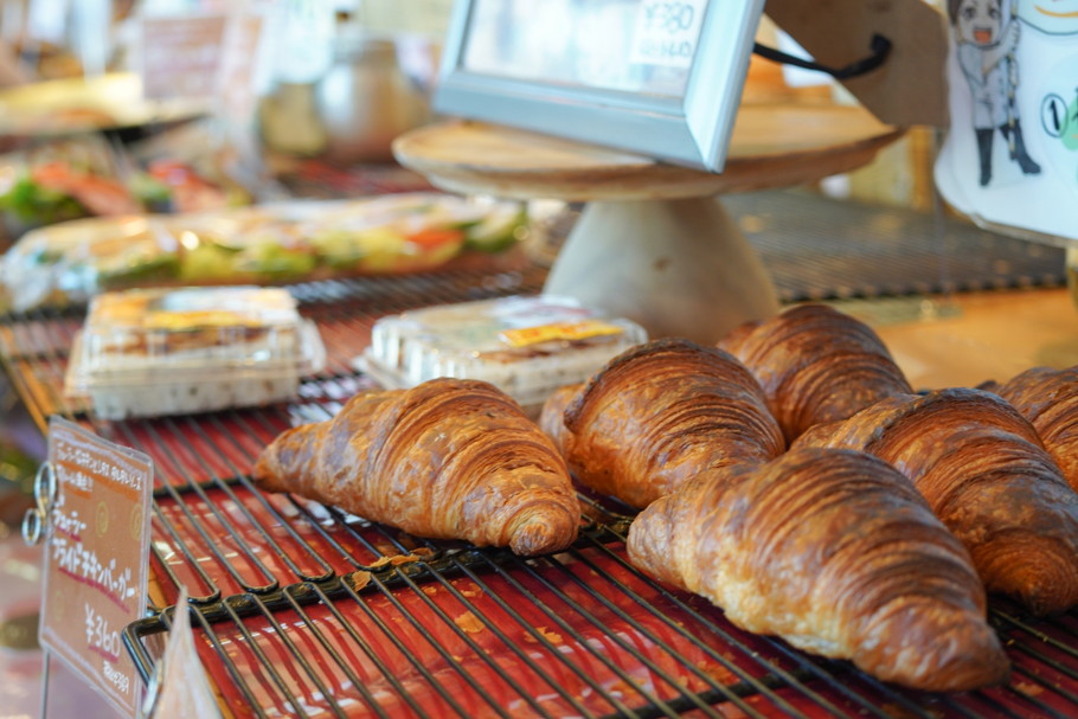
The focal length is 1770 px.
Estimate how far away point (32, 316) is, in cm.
110.2
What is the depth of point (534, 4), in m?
0.950
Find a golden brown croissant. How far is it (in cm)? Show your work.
Location: (827, 565)
Edge pixels: (656, 501), (998, 640)
Size in the image = √((998 − 656)² + (640 − 501)²) = 369 px
Physical size ≈ 13.1 cm
Distance from the camera = focal length × physical size ÷ size in the image = 1770 × 13.1 ÷ 369 = 62.8 cm
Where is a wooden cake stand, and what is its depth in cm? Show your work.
Location: (653, 209)
Edge pixels: (397, 159), (891, 141)
Size in the image = √((891 − 397)² + (159 − 141)²) = 494 px
Physical size ≈ 26.5 cm
Distance from the camera = focal length × physical size ÷ size in the image = 1770 × 26.5 ÷ 494 = 94.9 cm
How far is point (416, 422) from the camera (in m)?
0.745
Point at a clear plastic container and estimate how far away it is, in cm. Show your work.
Location: (499, 344)
Edge pixels: (357, 360), (646, 339)
Size in the image = √((646 − 357)² + (360 − 339)²) = 290 px
Physical size ≈ 14.5 cm
Distance from the camera = focal length × physical size ÷ size in the image = 1770 × 14.5 ÷ 290 = 88.5 cm
